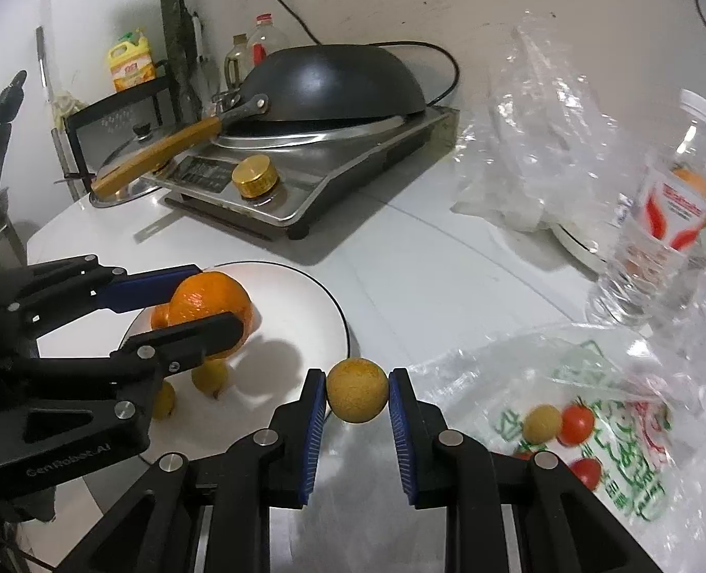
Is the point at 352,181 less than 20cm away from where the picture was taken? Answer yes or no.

No.

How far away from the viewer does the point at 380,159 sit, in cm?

37.0cm.

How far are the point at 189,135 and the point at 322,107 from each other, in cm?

16.7cm.

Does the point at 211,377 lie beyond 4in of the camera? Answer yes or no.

Yes.

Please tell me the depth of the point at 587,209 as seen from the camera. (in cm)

23.3cm.

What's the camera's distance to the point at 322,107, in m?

0.345m.

